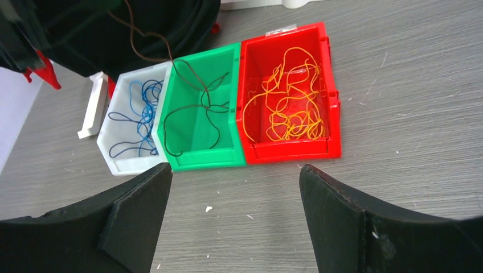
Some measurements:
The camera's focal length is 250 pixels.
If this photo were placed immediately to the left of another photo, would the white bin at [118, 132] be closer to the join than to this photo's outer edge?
No
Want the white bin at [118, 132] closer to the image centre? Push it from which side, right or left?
Left
